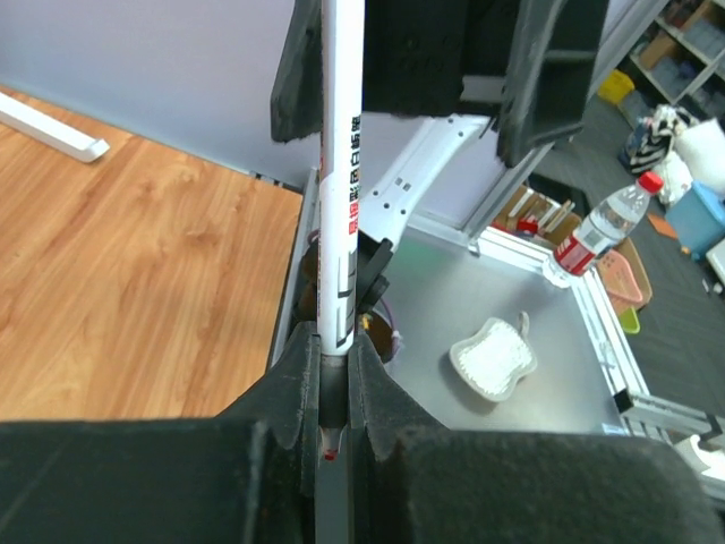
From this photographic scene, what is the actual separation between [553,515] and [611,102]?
6.132 meters

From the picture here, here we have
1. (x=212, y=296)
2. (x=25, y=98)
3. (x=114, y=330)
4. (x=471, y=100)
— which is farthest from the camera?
(x=25, y=98)

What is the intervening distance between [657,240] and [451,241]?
318.9 cm

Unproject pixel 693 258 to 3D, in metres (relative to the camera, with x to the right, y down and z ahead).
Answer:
(2.286, -0.090, 3.473)

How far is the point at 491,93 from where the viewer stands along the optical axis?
0.190 meters

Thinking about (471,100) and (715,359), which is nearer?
(471,100)

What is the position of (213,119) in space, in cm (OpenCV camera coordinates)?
(-23.1, -23.6, 74.6)

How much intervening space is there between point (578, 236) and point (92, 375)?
73.1 centimetres

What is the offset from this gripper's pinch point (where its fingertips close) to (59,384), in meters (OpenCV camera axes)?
(-0.263, 0.081, 0.271)

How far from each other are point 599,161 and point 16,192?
4216 mm

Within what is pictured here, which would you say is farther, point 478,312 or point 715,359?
point 715,359

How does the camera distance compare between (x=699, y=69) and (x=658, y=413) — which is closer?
(x=658, y=413)

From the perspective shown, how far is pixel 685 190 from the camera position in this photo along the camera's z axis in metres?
3.661

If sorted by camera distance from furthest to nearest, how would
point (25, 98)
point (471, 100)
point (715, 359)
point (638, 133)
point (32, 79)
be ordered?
point (638, 133) > point (715, 359) > point (32, 79) > point (25, 98) > point (471, 100)

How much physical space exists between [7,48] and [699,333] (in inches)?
127.00

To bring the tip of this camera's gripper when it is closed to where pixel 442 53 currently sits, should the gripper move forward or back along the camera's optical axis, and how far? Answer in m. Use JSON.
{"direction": "forward", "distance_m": 0.032}

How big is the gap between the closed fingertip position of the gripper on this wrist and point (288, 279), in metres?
0.481

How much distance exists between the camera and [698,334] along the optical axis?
9.024ft

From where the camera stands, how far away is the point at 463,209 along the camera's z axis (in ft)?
2.767

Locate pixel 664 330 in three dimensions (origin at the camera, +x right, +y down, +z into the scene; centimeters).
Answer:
(158.4, 30.7, 263.3)

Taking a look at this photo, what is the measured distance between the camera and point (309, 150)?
0.782 meters

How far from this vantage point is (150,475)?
0.032 metres

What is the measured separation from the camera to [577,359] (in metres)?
0.759

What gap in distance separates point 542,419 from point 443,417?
0.500 feet

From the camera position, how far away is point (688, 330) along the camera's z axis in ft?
8.996

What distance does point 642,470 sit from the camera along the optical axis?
34 mm

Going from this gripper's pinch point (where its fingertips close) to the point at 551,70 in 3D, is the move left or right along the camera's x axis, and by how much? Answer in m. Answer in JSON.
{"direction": "right", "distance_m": 0.070}
